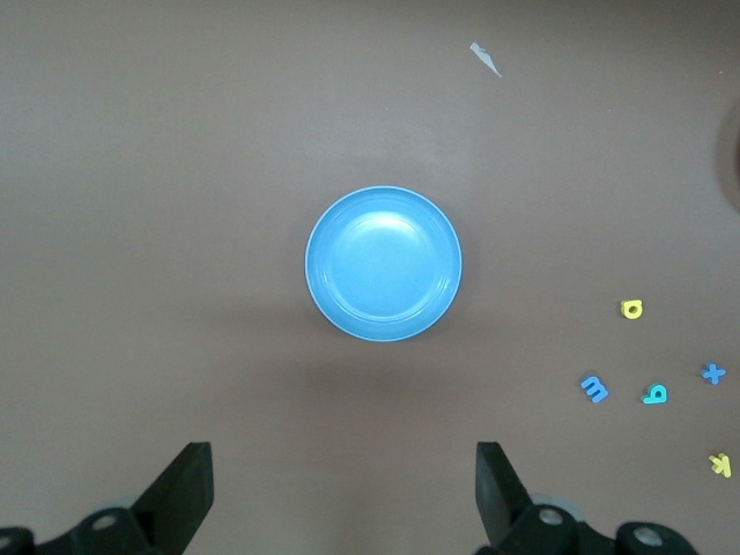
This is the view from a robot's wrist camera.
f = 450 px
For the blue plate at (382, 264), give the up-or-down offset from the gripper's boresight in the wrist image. Up 4.9 centimetres
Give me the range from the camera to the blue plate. 57.9 centimetres
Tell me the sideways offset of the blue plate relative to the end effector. Right 2.1 centimetres
